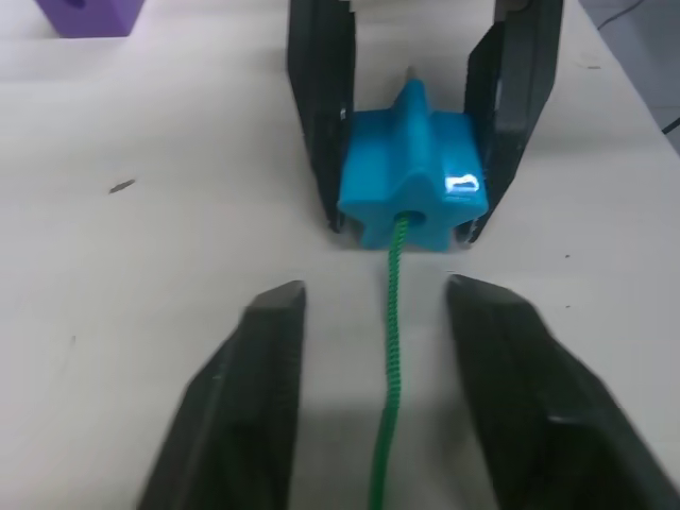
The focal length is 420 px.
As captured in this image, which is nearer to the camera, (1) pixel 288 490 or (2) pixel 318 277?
(1) pixel 288 490

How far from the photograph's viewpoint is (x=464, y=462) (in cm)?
8.2

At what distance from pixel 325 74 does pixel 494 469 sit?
0.08 metres

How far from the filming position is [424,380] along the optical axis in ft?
0.30

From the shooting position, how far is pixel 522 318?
7.2 centimetres

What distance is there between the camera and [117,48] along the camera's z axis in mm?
158

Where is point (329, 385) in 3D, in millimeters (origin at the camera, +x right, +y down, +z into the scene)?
(-2, 29, 91)

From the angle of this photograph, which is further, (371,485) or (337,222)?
(337,222)

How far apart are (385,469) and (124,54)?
0.17 meters

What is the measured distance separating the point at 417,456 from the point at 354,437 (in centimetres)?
1.3

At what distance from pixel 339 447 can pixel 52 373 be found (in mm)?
68

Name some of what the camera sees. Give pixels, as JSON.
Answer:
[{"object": "lace", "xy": [392, 352]}]

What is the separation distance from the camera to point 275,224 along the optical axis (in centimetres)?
11.3

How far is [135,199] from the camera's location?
0.12 metres

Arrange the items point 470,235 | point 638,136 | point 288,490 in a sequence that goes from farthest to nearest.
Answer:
point 638,136
point 470,235
point 288,490

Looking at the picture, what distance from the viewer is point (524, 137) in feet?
0.30

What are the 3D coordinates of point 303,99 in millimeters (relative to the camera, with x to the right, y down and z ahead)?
(-9, -35, 94)

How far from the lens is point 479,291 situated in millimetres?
85
